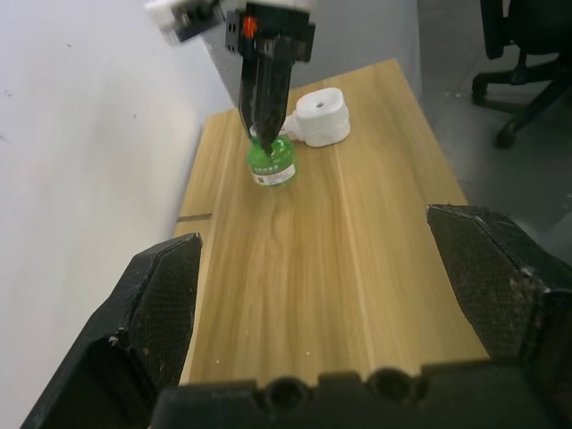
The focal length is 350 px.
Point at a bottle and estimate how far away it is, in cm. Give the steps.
Location: (273, 164)
Endpoints: (247, 160), (294, 160)
Span in the image = 294 - 247 = 47 px
Real span ~ 5.0 cm
Depth = focal length * real span / span in the image = 350 * 5.0 / 47 = 37.2 cm
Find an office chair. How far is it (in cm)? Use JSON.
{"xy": [542, 27], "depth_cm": 92.7}
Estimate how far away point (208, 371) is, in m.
0.280
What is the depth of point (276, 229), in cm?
35.6
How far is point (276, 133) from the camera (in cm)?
33.5
